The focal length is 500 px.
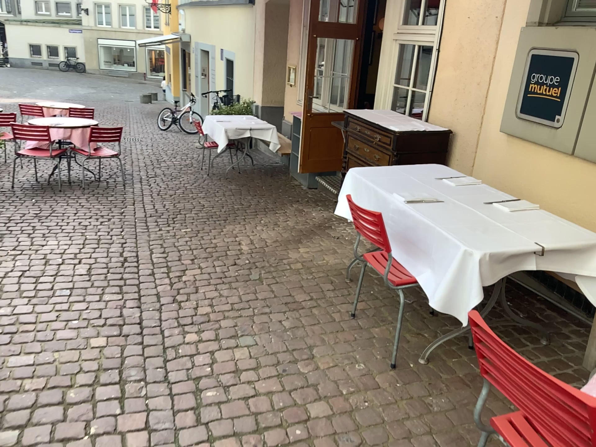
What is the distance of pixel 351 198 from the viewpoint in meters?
3.14

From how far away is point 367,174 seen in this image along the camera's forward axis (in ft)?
10.7

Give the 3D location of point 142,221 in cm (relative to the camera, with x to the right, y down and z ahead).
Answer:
(-142, -2, 470)

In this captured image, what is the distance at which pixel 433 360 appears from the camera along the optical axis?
8.05ft

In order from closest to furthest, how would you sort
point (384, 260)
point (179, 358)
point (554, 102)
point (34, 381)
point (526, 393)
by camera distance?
point (526, 393), point (34, 381), point (179, 358), point (384, 260), point (554, 102)

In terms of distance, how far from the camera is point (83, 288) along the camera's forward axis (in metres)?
3.20

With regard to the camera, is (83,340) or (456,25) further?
(456,25)

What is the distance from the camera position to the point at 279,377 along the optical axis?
7.57 feet

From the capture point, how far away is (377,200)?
2.87 metres

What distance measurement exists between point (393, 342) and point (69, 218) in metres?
3.44

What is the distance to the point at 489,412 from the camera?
2.21 metres

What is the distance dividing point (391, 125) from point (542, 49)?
1.36m

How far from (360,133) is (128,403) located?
10.5 ft

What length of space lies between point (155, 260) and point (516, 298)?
2515 millimetres

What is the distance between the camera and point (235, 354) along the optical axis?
250cm

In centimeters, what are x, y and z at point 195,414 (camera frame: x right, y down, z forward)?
(-40, 79, 206)

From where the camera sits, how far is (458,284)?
2123mm

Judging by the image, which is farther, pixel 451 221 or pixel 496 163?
pixel 496 163

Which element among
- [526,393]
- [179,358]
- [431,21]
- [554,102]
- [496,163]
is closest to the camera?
[526,393]

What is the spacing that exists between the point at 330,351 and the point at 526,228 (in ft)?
3.68

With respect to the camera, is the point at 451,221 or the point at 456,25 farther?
the point at 456,25

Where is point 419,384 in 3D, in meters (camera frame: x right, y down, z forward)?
(0.57, 0.73, 2.27)

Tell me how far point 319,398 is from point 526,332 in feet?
4.29
